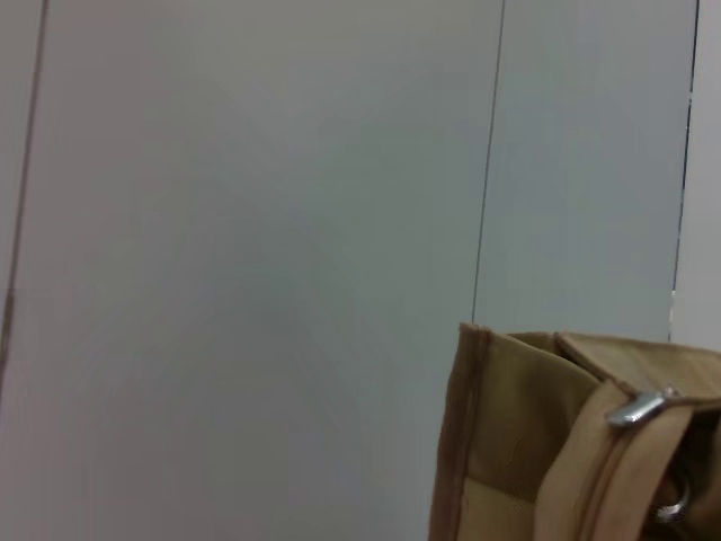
<question>Which sits closer to the camera, pixel 649,47 or pixel 518,183, in this frame?</question>
<answer>Pixel 518,183.</answer>
<question>Give an estimate of the distance between pixel 684,200 and pixel 649,47.</question>
<answer>20.3 cm.</answer>
<question>What's the 3D distance pixel 710,67 to pixel 518,183?</question>
<answer>38.9 cm.</answer>
<question>Distance of pixel 643,64 relative to pixel 513,41?</question>
<answer>24.3 cm.</answer>
<question>I want to know how far pixel 710,67 is from the camera.</question>
<answer>88.4 cm.</answer>
<question>For this image, is pixel 435,161 less than 80 cm away from the camera?</question>
<answer>Yes.</answer>
